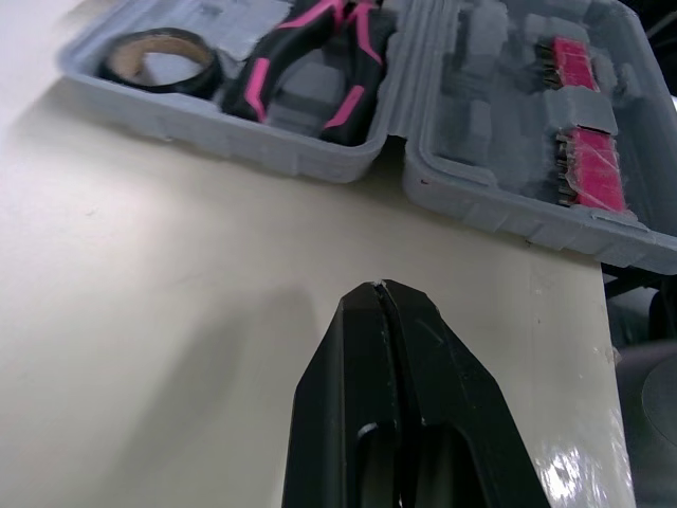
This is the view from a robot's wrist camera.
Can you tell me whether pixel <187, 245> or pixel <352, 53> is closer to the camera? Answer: pixel <187, 245>
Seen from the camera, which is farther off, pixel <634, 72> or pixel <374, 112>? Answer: pixel <634, 72>
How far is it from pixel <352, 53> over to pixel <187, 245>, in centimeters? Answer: 11.1
